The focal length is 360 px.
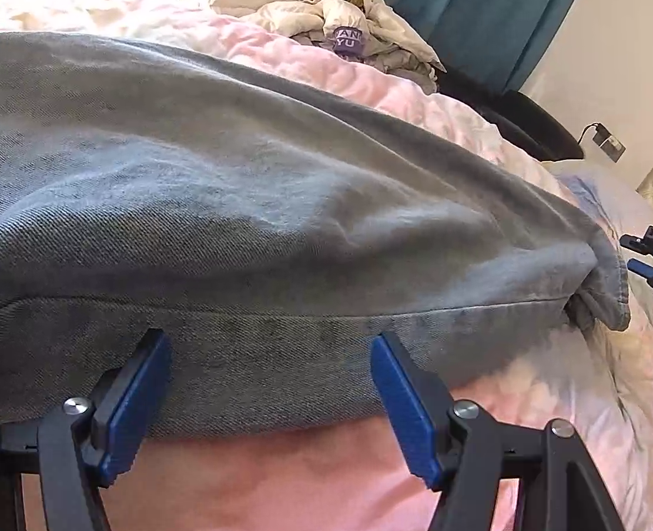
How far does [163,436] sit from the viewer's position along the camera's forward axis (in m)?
0.109

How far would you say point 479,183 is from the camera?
306 millimetres

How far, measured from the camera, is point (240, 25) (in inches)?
16.09

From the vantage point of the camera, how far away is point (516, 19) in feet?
4.289

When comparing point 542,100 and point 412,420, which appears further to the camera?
point 542,100

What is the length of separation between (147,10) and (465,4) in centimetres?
152.5

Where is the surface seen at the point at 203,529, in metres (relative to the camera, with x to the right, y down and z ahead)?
(-0.038, 0.094, 0.096)

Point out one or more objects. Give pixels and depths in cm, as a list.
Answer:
- bed (269, 506): 11.4 cm

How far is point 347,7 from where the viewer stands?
84.7 centimetres

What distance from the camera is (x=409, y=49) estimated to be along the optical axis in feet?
3.130

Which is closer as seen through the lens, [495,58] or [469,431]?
[469,431]

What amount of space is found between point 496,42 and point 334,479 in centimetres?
194.9

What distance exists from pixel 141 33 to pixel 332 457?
426 mm

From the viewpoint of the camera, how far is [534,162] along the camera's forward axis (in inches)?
26.20

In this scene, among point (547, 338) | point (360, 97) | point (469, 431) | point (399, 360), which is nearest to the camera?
point (469, 431)

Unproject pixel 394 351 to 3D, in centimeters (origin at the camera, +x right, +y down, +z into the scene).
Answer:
(2.1, 2.7, 10.9)

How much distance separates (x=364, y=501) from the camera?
129mm
